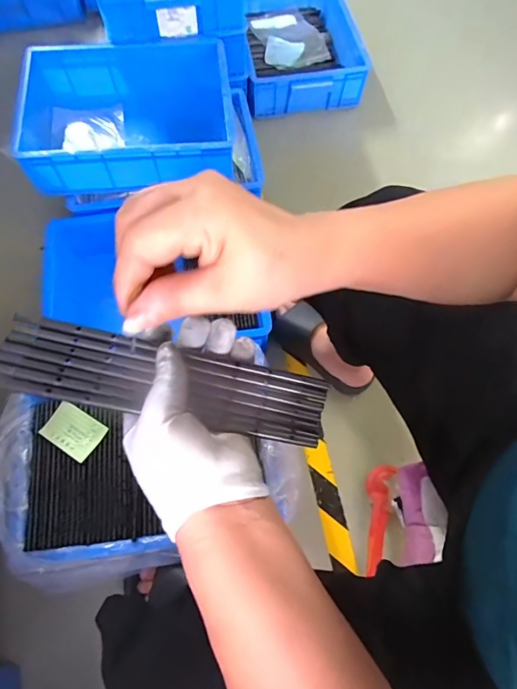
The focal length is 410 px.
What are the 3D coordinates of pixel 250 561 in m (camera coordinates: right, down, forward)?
(-0.004, 0.117, 0.218)

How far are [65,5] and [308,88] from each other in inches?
31.03

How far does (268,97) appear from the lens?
3.418ft

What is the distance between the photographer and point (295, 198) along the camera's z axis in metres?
1.200

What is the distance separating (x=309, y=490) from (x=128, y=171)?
2.281 feet

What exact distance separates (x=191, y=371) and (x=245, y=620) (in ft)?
0.502

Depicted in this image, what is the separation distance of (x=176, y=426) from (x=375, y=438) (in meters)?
0.619

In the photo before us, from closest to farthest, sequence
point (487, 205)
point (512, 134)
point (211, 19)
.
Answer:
point (487, 205) → point (211, 19) → point (512, 134)

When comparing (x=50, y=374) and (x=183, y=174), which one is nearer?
(x=50, y=374)

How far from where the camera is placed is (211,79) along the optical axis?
91.2cm

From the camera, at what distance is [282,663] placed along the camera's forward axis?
0.201 m

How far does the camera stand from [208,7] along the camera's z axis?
0.864 m

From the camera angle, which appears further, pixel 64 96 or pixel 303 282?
pixel 64 96

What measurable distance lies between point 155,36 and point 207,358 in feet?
3.026

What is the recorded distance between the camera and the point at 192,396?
0.928ft

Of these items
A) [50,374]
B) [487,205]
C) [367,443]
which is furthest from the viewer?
[367,443]

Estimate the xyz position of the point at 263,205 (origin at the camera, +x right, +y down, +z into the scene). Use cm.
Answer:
(0.2, -7.4, 21.9)

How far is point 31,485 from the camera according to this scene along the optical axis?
2.026 ft

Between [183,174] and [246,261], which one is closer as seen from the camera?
[246,261]

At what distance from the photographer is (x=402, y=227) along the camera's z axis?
0.290 metres

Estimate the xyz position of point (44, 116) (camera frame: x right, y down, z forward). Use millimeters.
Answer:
(-457, -487, 885)

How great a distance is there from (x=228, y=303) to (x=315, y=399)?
0.118 m

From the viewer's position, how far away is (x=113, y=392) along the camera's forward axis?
10.70 inches
